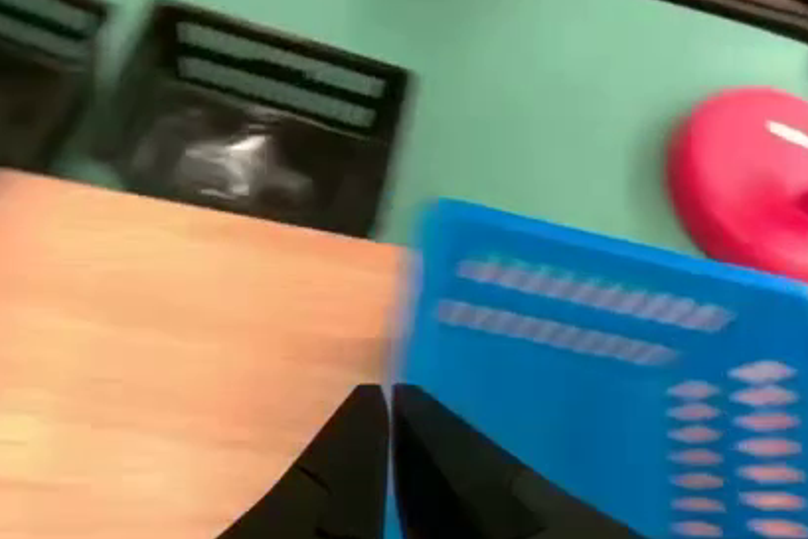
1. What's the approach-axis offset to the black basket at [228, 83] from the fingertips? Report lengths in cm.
Approx. 32.5 centimeters.
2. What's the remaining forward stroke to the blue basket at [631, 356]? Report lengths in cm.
Looks like 8.7 centimeters.
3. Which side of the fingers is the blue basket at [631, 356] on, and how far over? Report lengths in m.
Just about 0.080 meters right.
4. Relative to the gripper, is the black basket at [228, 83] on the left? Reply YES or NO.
YES
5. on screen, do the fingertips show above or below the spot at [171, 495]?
The fingertips appear above the spot at [171, 495] in the frame.
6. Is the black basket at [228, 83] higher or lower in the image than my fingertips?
The black basket at [228, 83] is higher in the image.
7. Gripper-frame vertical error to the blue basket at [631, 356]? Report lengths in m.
The gripper should go 0.027 meters down.
